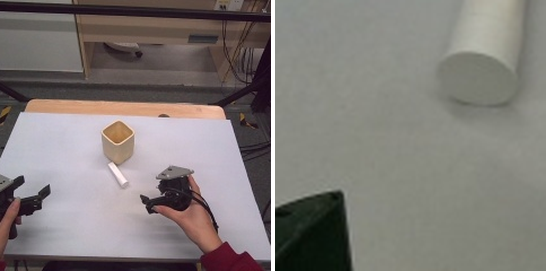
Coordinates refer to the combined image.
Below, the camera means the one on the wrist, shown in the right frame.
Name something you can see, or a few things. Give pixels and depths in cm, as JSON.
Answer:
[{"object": "tube", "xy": [493, 6], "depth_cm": 18.8}]

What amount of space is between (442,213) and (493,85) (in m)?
0.045

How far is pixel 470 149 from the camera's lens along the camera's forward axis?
185 millimetres

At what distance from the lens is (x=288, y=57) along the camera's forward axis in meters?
0.225

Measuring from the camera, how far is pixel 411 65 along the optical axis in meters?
0.211

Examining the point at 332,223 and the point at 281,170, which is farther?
the point at 281,170

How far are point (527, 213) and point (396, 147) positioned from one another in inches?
1.98

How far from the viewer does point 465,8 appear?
0.192m

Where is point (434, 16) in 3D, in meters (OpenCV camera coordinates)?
(0.010, -0.046, 0.222)

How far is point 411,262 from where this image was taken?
16.8 centimetres

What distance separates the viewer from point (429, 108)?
198 millimetres

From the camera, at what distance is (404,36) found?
0.219 meters

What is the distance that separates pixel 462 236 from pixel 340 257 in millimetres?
81

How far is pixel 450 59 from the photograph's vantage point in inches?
7.09

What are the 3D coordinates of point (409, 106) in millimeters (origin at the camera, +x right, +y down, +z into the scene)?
(1, -10, 201)
